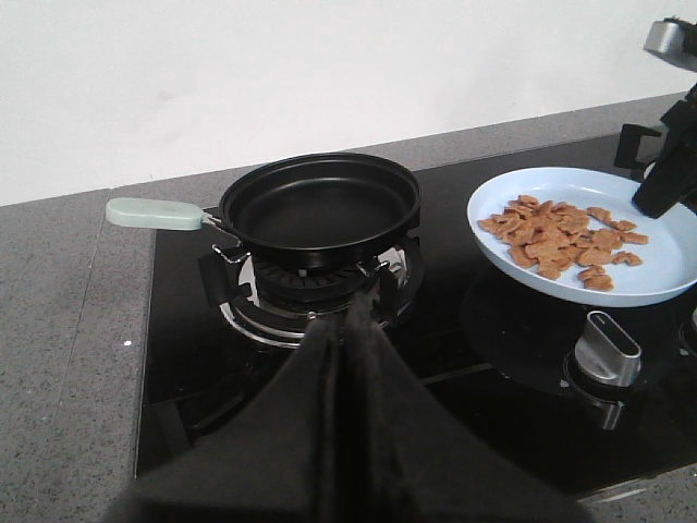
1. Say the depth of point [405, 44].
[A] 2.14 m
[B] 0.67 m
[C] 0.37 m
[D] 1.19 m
B
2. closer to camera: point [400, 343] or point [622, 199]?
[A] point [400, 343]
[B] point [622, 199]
A
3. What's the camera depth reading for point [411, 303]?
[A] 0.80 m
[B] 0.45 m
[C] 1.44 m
B
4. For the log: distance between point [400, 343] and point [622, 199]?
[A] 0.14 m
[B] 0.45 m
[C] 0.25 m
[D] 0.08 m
C
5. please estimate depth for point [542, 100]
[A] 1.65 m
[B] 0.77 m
B
